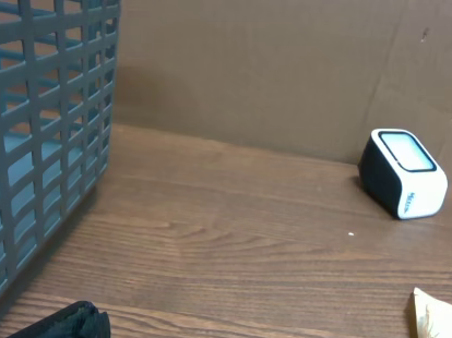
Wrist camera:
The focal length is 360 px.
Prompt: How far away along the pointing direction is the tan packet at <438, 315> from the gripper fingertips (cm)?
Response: Around 15.5 cm

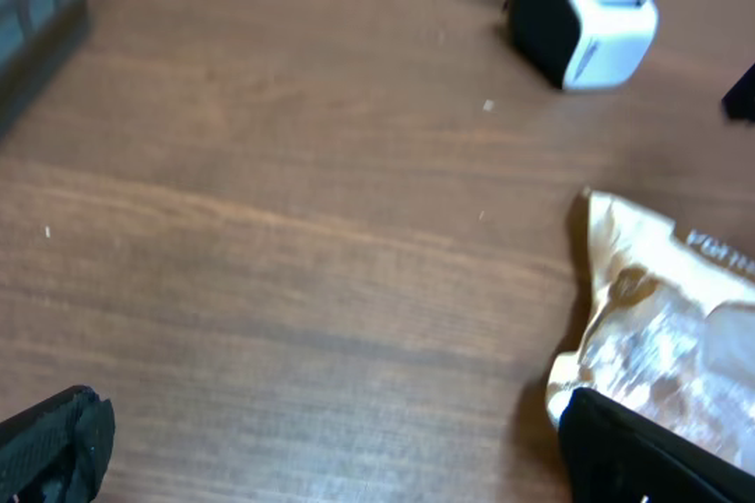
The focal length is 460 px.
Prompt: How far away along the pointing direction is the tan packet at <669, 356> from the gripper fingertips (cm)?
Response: Around 8.2 cm

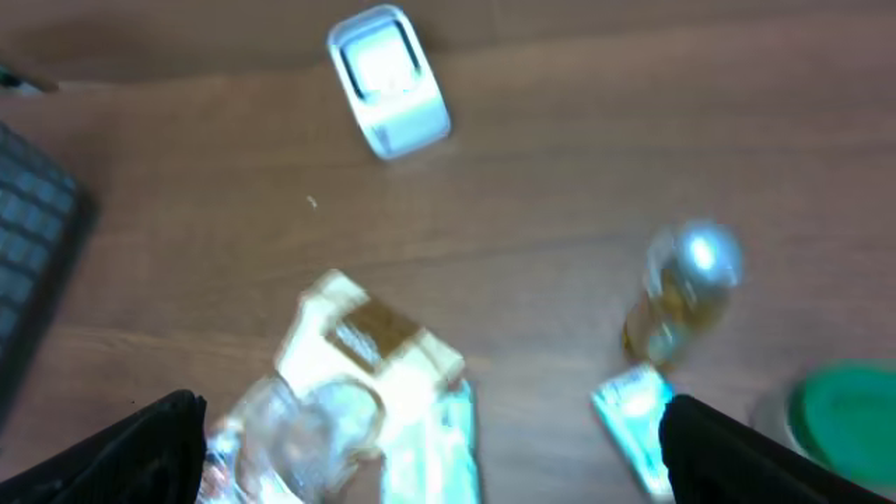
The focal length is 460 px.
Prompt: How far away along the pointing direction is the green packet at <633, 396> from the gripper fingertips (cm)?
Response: Around 18.2 cm

